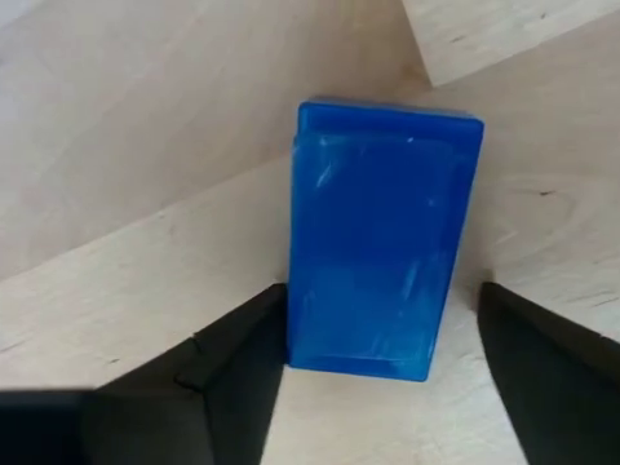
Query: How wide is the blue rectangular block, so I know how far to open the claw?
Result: Probably around 31 millimetres.
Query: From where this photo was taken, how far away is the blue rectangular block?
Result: 78 millimetres or so.
